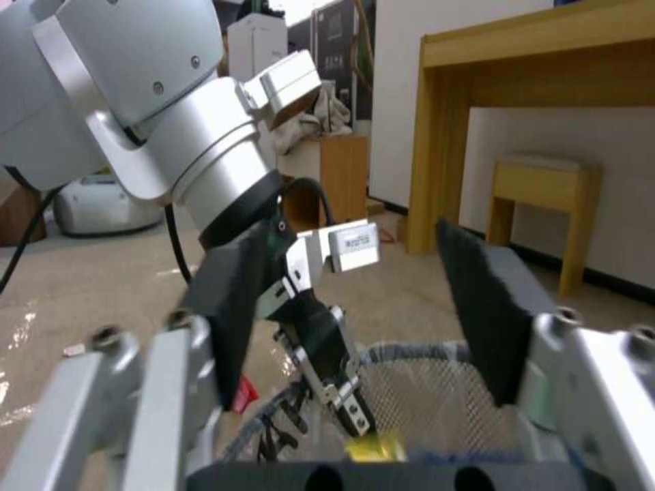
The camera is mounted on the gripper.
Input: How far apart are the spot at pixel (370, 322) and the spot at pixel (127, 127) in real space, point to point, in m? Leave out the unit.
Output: 1.027
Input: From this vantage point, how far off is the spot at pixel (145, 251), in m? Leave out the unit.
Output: 1.816
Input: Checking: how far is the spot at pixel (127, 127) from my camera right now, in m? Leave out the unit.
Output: 0.225
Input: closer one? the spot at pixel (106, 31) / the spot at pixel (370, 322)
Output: spot at pixel (106, 31)
